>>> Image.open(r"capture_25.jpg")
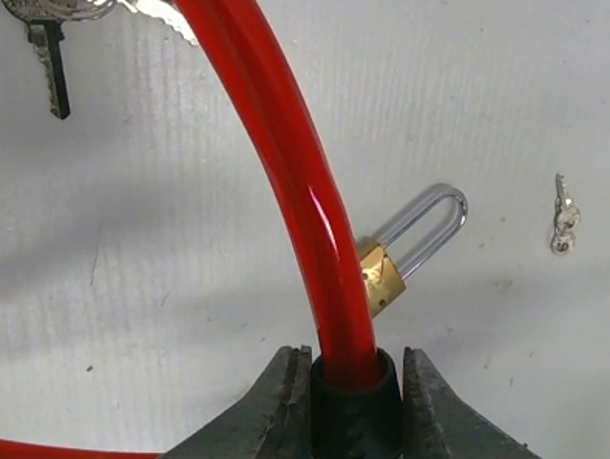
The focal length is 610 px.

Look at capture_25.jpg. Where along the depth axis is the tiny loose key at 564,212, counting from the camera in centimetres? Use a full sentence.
The tiny loose key at 564,212 is at a depth of 31.6 cm.
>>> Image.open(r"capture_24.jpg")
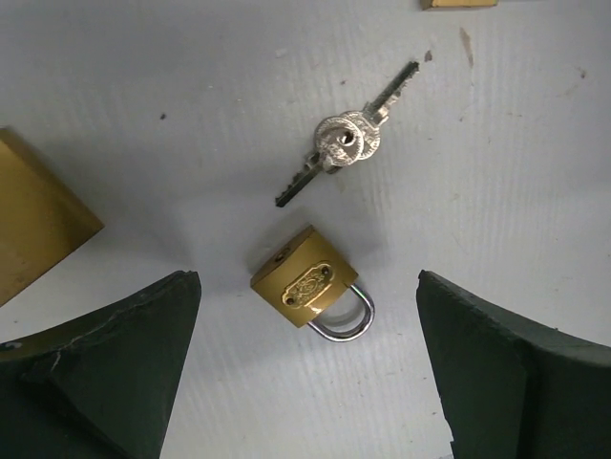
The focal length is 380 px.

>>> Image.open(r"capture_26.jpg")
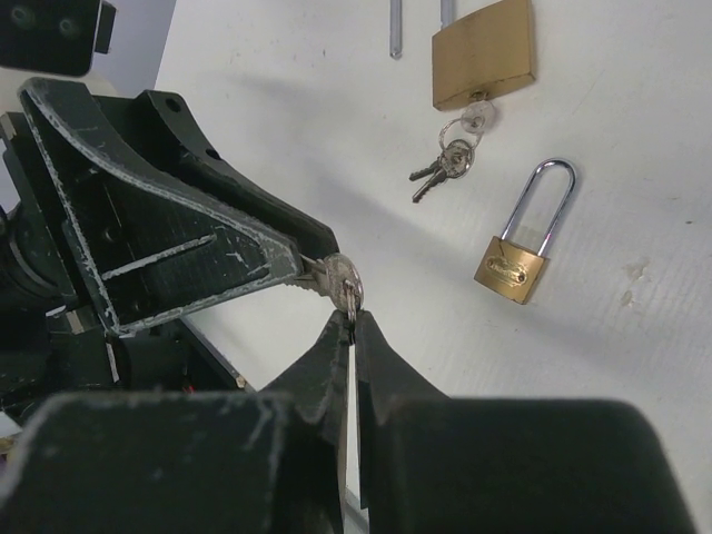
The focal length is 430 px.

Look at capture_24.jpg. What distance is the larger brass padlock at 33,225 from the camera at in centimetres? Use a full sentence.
The camera is separated from the larger brass padlock at 33,225 by 12.7 cm.
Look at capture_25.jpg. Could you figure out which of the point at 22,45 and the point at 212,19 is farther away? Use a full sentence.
Looking at the point at 22,45 and the point at 212,19, the one further back is the point at 22,45.
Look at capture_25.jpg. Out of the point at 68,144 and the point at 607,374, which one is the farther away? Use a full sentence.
Of the two, the point at 68,144 and the point at 607,374, the farther is the point at 607,374.
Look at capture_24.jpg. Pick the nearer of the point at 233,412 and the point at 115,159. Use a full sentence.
Between the point at 115,159 and the point at 233,412, the nearer to the camera turns out to be the point at 115,159.
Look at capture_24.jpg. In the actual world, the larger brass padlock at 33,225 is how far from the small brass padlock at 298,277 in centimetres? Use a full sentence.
As the crow flies, the larger brass padlock at 33,225 to the small brass padlock at 298,277 is 9.7 cm.
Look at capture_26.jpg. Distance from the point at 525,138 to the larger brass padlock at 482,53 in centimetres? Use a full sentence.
The direct distance between the larger brass padlock at 482,53 and the point at 525,138 works out to 5.1 cm.
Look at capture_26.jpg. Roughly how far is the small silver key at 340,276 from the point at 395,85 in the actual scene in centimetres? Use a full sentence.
The small silver key at 340,276 and the point at 395,85 sit about 19.8 cm from each other.
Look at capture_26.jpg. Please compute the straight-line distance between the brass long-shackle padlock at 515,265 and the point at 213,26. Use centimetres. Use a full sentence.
A string stretched from the brass long-shackle padlock at 515,265 to the point at 213,26 would measure 40.7 cm.
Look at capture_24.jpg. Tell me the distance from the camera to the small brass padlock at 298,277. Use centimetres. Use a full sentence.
From where the picture was taken, the small brass padlock at 298,277 is about 15.7 cm away.
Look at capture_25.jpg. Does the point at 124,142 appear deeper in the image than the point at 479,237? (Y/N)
N
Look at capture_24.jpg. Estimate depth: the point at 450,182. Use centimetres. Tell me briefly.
The point at 450,182 sits 16.6 cm from the camera.
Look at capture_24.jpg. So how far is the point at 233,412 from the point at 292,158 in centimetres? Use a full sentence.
From the point at 233,412 to the point at 292,158 it is 13.2 cm.
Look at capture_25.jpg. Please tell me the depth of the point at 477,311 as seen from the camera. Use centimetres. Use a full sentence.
The distance between the lens and the point at 477,311 is 31.3 cm.
